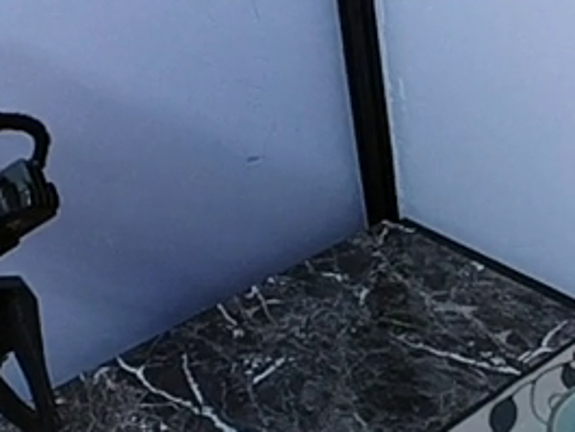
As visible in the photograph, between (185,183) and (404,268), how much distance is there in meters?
0.243

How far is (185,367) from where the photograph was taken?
0.679 m

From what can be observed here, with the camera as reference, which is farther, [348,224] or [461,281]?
[348,224]

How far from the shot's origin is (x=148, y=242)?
75.8 cm

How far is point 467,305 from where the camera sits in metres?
0.686

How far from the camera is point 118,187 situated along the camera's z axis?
2.375 feet

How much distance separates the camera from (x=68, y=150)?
0.684m

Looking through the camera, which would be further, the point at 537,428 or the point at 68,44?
the point at 68,44

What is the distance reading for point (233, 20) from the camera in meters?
0.738

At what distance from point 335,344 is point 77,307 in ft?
0.875

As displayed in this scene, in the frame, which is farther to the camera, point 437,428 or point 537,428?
point 437,428

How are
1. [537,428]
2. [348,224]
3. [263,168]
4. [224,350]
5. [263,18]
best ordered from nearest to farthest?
[537,428], [224,350], [263,18], [263,168], [348,224]

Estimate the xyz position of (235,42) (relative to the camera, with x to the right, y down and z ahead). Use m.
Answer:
(-0.055, -0.176, 0.747)

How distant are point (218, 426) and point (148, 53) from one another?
1.155ft

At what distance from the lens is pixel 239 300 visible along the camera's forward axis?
76.8 cm

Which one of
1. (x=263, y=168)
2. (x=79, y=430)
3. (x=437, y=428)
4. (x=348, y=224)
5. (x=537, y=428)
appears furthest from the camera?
(x=348, y=224)

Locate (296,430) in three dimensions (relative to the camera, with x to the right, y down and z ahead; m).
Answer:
(0.005, 0.172, 0.582)

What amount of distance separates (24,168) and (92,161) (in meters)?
0.396

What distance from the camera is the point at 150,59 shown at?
705 mm

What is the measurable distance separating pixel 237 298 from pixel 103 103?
24.2 cm

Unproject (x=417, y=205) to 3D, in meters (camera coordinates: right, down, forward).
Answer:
(0.152, -0.013, 0.862)

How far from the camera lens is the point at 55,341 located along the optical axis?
732mm

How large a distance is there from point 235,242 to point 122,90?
21.6cm
